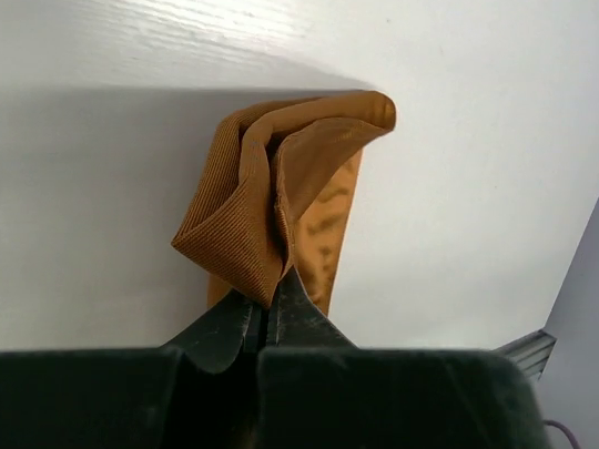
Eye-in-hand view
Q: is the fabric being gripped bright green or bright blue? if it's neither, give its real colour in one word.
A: brown
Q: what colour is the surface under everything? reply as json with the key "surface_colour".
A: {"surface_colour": "white"}
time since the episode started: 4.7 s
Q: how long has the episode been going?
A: 4.7 seconds
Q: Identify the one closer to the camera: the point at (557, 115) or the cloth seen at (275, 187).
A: the cloth seen at (275, 187)
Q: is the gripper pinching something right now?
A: yes, it's holding some fabric
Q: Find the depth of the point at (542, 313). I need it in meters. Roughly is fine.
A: about 0.66 m
